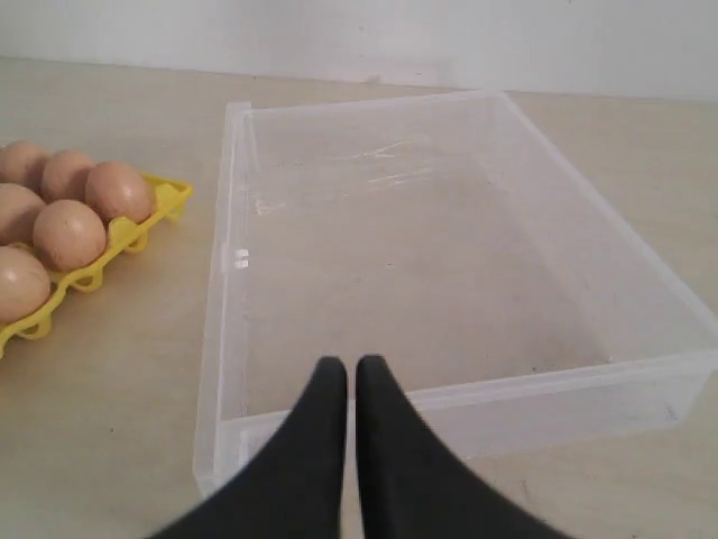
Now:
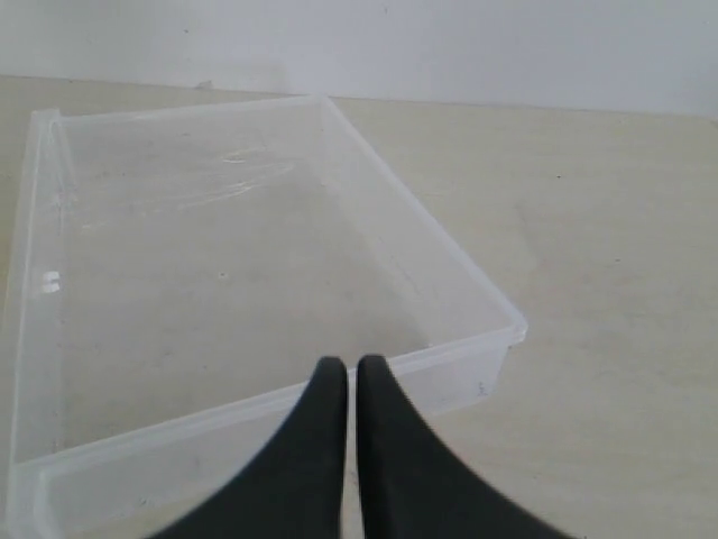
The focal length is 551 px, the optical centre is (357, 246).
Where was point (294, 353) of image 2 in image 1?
[459, 350]
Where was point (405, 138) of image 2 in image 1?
[581, 135]
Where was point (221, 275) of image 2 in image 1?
[388, 265]
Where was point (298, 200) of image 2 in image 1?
[464, 196]
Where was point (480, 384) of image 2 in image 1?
[670, 409]
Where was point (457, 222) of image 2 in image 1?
[641, 228]
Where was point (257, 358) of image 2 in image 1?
[422, 351]
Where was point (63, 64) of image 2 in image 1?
[249, 61]
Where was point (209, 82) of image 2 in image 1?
[378, 77]
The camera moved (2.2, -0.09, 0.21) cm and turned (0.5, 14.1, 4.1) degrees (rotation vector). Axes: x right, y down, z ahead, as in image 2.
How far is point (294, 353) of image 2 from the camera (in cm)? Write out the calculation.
Match in image 1: (459, 350)
Lens distortion: small
With the camera's turn undone = (459, 350) rotated by (-0.5, -14.1, -4.1) degrees = (330, 351)
Shift in x = 330 - 294 = 36 px
Pixels from centre = 330 - 357 = -27 px
Depth = (focal length * move right - pixels from centre * move ahead) / shift = (551 * 2.2 - (-27) * 0.21) / 36 = (1212.2 - (-5.67)) / 36 = 1217.87 / 36 = 33.8 cm
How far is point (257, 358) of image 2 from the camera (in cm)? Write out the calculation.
Match in image 1: (422, 351)
Lens distortion: small
With the camera's turn undone = (422, 351) rotated by (-0.5, -14.1, -4.1) degrees = (293, 356)
Shift in x = 293 - 257 = 36 px
Pixels from centre = 293 - 357 = -64 px
Depth = (focal length * move right - pixels from centre * move ahead) / shift = (551 * 2.2 - (-64) * 0.21) / 36 = (1212.2 - (-13.44)) / 36 = 1225.64 / 36 = 34.0 cm
